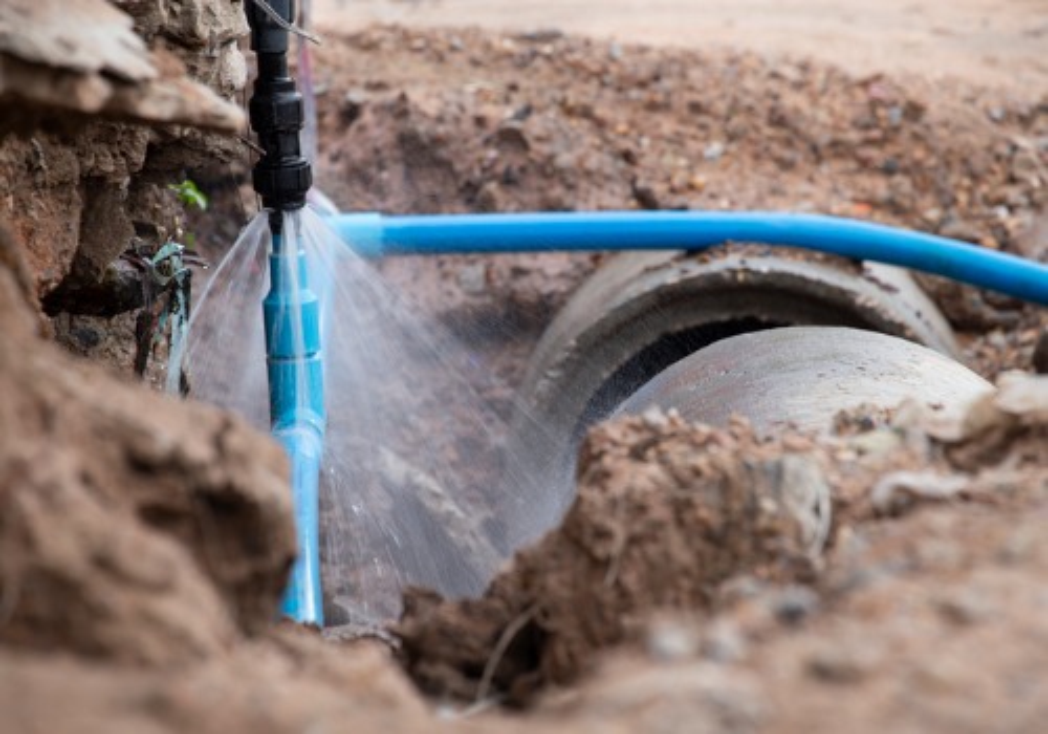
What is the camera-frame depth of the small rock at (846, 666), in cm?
137.7
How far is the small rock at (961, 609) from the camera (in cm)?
146.6
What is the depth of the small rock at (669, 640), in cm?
150.6
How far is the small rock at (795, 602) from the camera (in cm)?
156.3
